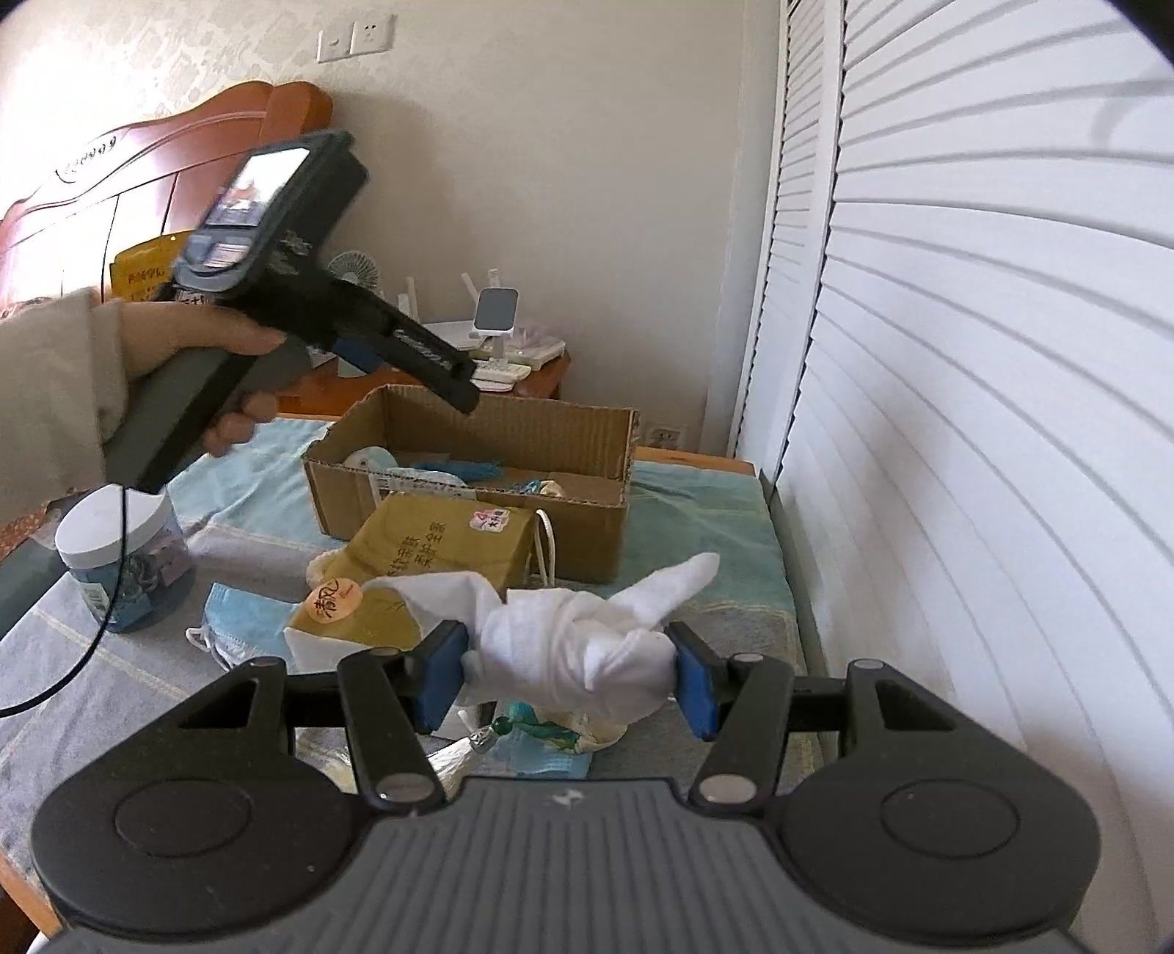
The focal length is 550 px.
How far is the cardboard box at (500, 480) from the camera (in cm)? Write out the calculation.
Physical size ≈ 25.1 cm
Edge pixels: (303, 454), (627, 498)
Size in pixels = √((627 − 303)² + (498 − 454)²) = 327 px
Distance = focal length × physical size / size in pixels = 550 × 25.1 / 327 = 42.2 cm
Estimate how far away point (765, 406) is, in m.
0.77
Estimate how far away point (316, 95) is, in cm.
74.5
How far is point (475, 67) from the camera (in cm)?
76.5
